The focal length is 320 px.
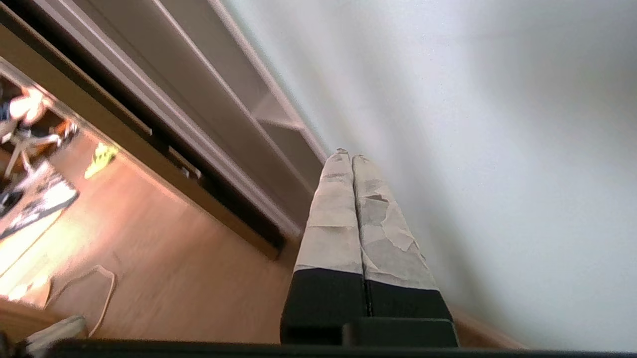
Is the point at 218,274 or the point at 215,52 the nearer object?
the point at 215,52

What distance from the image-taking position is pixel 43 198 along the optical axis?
2422mm

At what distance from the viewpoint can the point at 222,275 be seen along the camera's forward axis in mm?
1253

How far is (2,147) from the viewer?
2608 millimetres

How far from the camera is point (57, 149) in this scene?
2880 mm

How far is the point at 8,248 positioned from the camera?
2.145 metres

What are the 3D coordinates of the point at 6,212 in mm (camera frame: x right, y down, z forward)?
(-2533, 242, 2556)

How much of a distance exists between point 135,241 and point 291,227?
1.049 meters

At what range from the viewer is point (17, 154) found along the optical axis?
2.676 m

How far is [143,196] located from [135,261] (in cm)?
49.5

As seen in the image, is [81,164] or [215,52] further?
[81,164]

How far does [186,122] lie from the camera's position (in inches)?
27.50

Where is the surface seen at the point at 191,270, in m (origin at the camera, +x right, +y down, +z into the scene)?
(-0.544, 0.374, 1.346)

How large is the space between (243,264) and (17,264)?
5.851ft

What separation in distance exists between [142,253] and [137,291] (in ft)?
0.695

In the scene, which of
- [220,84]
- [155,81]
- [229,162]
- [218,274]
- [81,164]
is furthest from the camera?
[81,164]

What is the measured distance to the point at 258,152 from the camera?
0.817 meters

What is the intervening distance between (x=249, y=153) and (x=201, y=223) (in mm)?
840

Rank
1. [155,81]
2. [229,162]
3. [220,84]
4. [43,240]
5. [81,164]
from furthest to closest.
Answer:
[81,164] > [43,240] > [229,162] > [220,84] > [155,81]

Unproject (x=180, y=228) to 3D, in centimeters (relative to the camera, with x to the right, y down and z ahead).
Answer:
(-67.7, 22.4, 154.4)

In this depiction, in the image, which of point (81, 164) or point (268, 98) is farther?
point (81, 164)

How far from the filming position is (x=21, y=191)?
2.697m

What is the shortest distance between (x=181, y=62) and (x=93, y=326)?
131.5 cm
